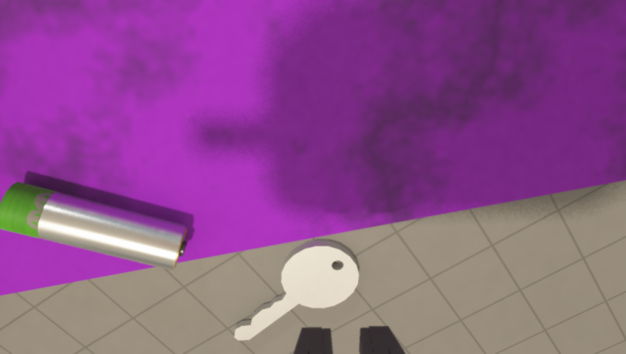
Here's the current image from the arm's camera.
In the tool frame, what is the left/right and up/down move toward the battery at (91, 226)? Answer in a sentence.
You point straight at the battery at (91, 226) after moving 6.9 centimeters left and 1.0 centimeters up.
Could you work out how far sideways the hand needs to shift to line up with the key at (307, 284)? Answer in a sentence.
Seen from the wrist camera, the key at (307, 284) is offset from the fingertips by 0.8 centimeters left.
Tell me whether the jaws would still fall short of the battery at (91, 226) once pushed 7.2 centimeters along their axis. Write 1 for yes and 0 for no.
0
How far is the surface at (610, 92) from the tool's pointing line, up or down, in the wrist camera image? Answer in a sentence.
In tool coordinates, the vertical delta from the gripper's pointing axis to the surface at (610, 92) is 4.4 centimeters up.
Estimate the camera's range to the key at (307, 284). Answer in a sentence.
The camera sees the key at (307, 284) at a depth of 15.9 centimeters.
tool tip to the surface at (65, 234), in tool frame
Answer in a sentence.
Measured from the fingertips in the gripper frame, the surface at (65, 234) lies 7.6 centimeters left, 0.8 centimeters up and 3.5 centimeters forward.
How far forward until the jaws are level with the surface at (378, 180)? Answer in a sentence.
Moving straight along its axis, the tool tip reaches the level of the surface at (378, 180) after 5.0 centimeters.
